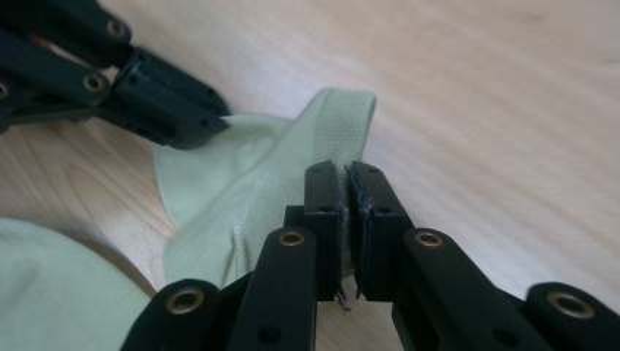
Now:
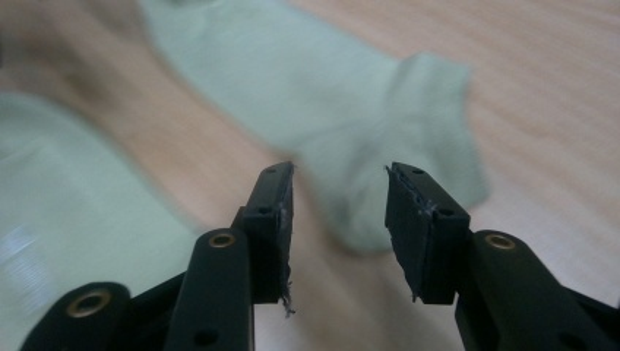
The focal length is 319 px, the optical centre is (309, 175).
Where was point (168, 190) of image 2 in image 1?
hidden
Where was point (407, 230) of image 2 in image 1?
on the gripper
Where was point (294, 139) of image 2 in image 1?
hidden
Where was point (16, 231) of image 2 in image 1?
out of view
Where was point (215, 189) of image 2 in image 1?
hidden
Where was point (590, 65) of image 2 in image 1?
out of view
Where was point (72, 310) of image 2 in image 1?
on the gripper
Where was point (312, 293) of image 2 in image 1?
out of view
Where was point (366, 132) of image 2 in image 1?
hidden
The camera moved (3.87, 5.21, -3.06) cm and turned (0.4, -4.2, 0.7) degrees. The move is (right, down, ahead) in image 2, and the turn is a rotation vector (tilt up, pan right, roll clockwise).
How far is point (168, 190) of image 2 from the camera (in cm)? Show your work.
In image 1: hidden, so can't triangulate
Estimated depth ≈ 14.5 cm
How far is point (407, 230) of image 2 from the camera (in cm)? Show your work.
In image 1: it moves with the camera, so can't triangulate
Estimated depth ≈ 8.3 cm
